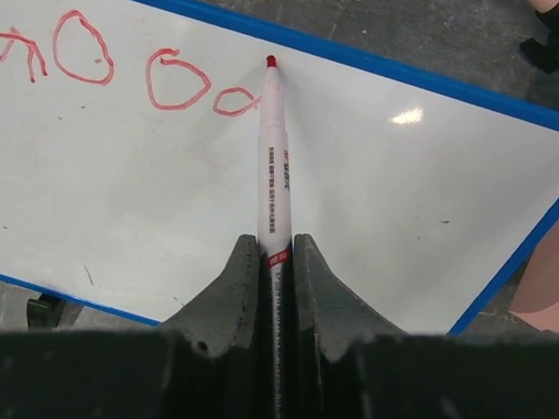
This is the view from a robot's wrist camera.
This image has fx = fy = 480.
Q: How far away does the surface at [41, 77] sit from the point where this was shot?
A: Measured from the camera, the surface at [41, 77] is 20.4 cm away.
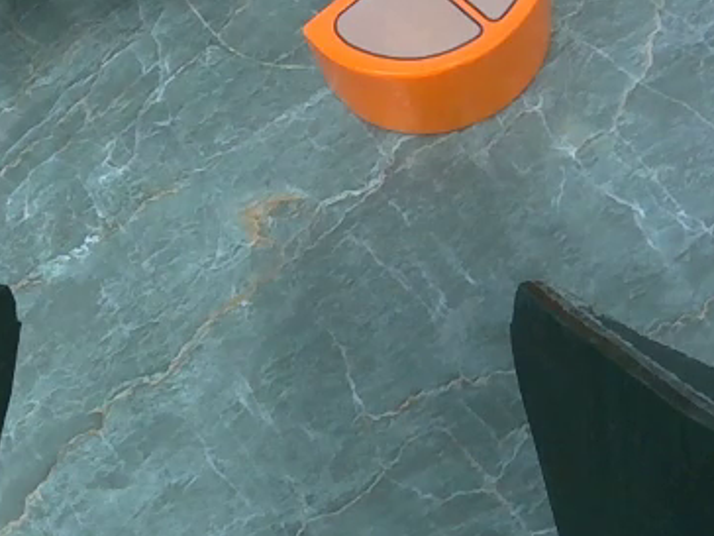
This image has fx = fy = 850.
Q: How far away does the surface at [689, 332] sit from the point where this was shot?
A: Measured from the camera, the surface at [689, 332] is 19.7 cm away.
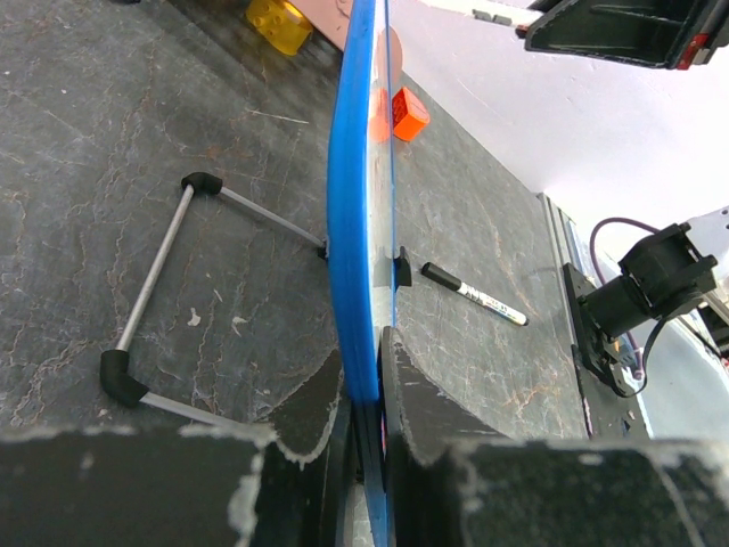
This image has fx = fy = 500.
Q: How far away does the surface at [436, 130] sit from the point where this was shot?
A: Measured from the camera, the surface at [436, 130] is 67.6 cm away.
